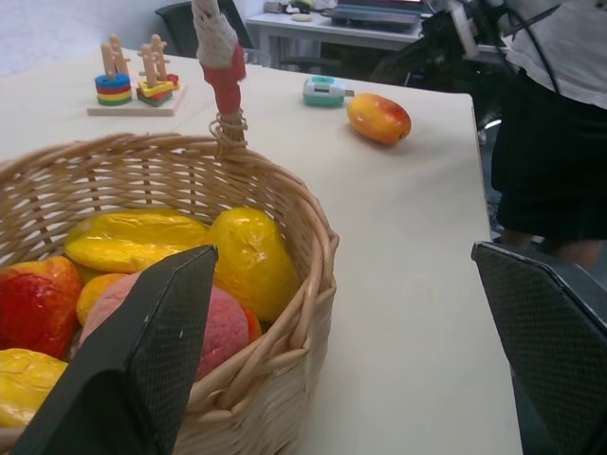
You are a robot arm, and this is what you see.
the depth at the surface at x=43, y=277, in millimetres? It's 205 mm away.
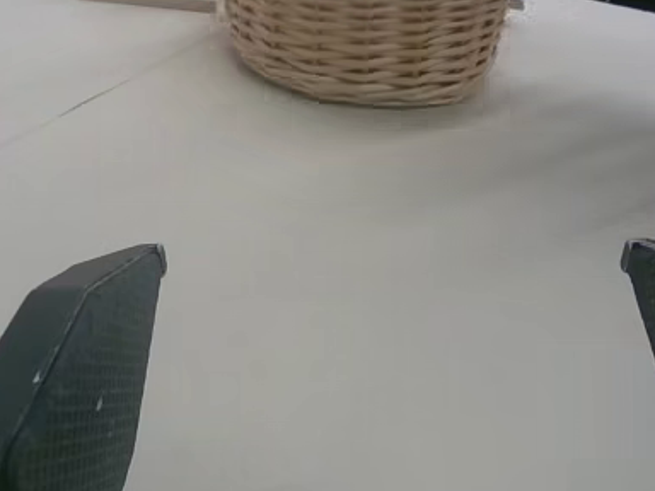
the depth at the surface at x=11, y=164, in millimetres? It's 339 mm away.
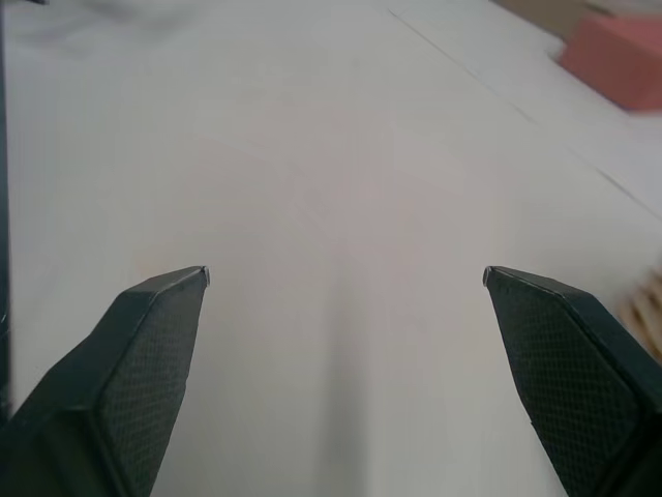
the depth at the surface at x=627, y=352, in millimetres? It's 60 mm away.
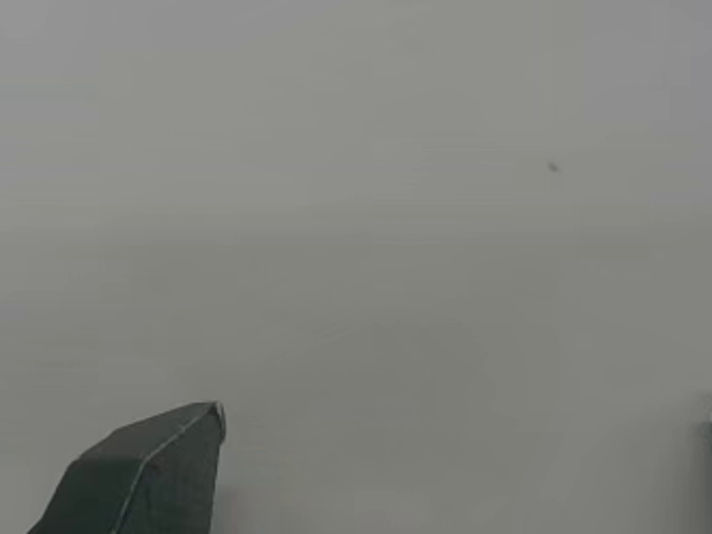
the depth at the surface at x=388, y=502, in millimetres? It's 101 mm away.
